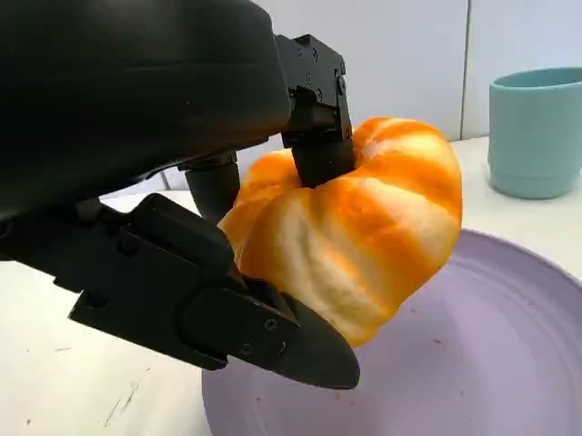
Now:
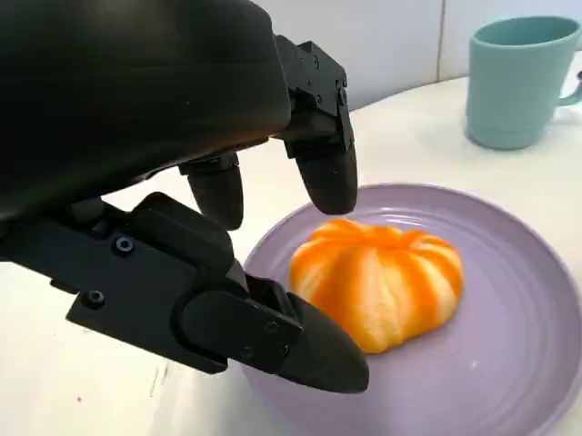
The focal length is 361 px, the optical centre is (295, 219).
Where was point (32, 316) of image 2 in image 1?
[13, 331]
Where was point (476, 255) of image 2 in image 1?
[497, 297]
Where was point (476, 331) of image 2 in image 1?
[498, 383]
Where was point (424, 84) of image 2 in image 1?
[447, 142]
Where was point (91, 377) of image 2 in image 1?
[49, 399]
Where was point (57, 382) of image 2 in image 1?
[12, 402]
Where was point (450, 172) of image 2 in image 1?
[471, 217]
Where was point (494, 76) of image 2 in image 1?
[515, 119]
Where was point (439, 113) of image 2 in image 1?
[462, 166]
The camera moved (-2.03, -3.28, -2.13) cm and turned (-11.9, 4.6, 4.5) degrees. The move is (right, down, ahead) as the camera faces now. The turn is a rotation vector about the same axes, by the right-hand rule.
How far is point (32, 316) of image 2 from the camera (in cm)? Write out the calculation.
Same point in image 1: (13, 331)
Lens distortion: too large to triangulate
Depth ≈ 30.1 cm
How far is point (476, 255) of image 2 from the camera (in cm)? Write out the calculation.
Same point in image 1: (497, 297)
Lens distortion: small
Without the rotation = (497, 297) rotated by (11.9, -4.6, -4.5) degrees = (460, 205)
Shift in y = 205 - 255 = -50 px
Pixels from centre = 205 - 219 = -14 px
Depth = (focal length · move down - pixels from centre · move ahead) / shift = (361 · (-3.28) - (-14) · (-2.13)) / (-50) = (-1184.08 - 29.82) / (-50) = -1213.9 / (-50) = 24.3 cm
